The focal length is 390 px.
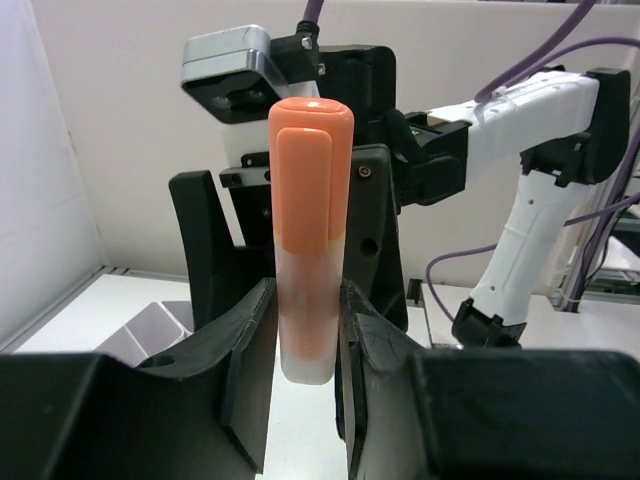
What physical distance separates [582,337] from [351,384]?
2.688 ft

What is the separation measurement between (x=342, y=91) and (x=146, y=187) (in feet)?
2.350

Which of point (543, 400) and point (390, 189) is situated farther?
point (390, 189)

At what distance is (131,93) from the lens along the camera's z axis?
2.450 feet

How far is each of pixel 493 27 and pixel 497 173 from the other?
0.840 feet

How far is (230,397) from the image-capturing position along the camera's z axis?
0.250 ft

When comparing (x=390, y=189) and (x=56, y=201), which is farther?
(x=56, y=201)

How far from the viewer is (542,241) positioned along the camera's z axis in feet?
1.529

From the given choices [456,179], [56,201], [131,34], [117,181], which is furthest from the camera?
[117,181]

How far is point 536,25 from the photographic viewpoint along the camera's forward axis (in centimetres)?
62.1

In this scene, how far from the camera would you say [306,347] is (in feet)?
0.497

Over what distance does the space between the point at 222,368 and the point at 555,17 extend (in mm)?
771

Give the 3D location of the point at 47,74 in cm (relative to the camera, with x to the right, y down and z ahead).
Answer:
(-52.3, -32.4, 73.3)

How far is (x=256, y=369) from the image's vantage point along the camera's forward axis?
0.103 meters

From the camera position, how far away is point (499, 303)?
1.637 ft

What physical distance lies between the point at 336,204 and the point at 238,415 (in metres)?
0.066

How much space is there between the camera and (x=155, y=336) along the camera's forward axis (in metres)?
0.546

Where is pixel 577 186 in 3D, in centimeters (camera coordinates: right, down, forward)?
(28.2, -6.5, 42.9)

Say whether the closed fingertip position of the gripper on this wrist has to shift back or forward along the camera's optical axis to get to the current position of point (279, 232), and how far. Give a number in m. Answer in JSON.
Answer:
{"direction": "back", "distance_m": 0.021}

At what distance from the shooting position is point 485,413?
0.102 ft

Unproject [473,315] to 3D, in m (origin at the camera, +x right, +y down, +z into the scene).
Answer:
(0.205, 0.096, 0.529)

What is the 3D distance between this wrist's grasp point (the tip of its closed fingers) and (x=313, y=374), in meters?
0.038

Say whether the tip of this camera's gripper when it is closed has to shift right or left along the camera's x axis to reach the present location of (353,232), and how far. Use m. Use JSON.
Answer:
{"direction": "right", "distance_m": 0.020}

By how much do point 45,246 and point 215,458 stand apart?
2.874 ft

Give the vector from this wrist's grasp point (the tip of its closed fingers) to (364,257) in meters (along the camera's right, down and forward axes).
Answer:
(0.025, -0.011, 0.030)

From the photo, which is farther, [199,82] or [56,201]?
[56,201]

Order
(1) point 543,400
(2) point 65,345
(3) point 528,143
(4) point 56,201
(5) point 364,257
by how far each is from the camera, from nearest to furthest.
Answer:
(1) point 543,400
(5) point 364,257
(3) point 528,143
(2) point 65,345
(4) point 56,201
